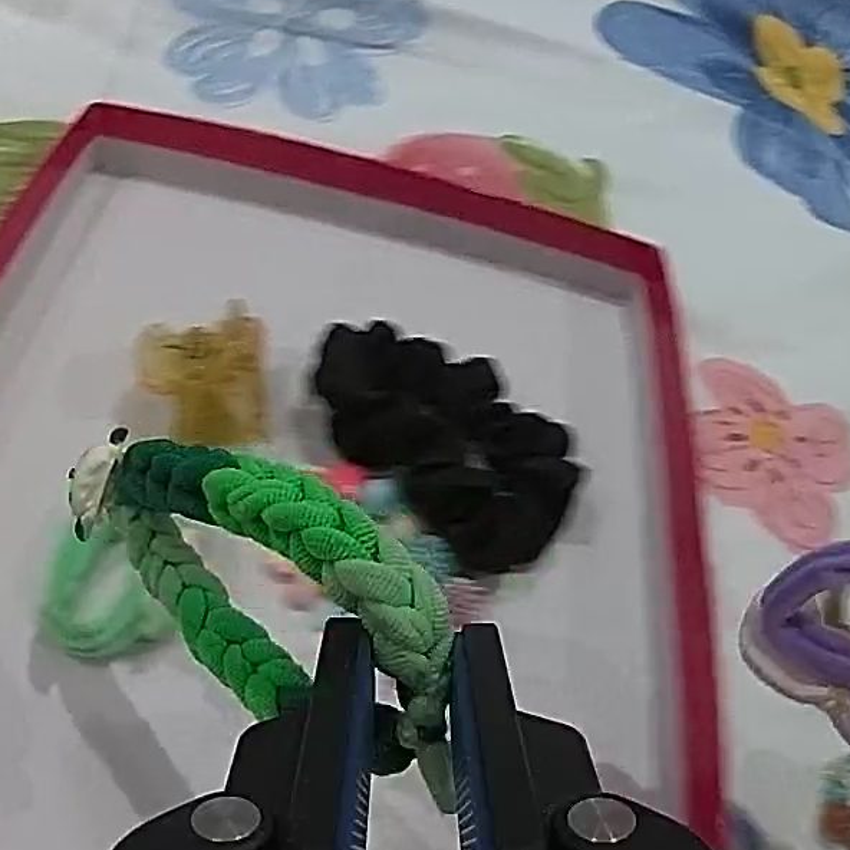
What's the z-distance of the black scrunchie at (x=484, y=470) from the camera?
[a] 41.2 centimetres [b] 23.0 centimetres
b
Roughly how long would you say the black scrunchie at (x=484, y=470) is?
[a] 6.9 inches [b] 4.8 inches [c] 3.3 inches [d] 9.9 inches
c
